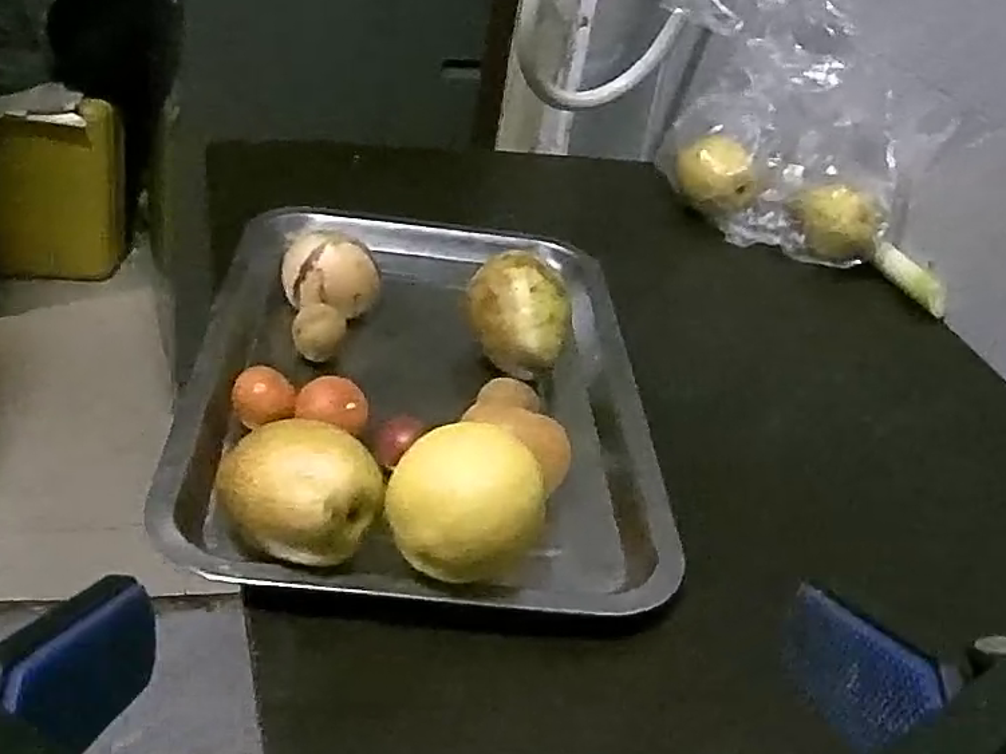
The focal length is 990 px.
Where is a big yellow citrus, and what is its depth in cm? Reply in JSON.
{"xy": [465, 500], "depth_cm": 33.5}
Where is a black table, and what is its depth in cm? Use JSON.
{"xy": [840, 437], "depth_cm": 50.1}
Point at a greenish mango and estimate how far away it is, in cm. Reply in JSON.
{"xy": [521, 312], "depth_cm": 47.7}
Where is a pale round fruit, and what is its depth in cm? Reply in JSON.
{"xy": [331, 272], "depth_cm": 49.7}
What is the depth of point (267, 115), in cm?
137.4
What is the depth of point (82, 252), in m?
1.878
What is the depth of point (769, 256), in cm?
68.2
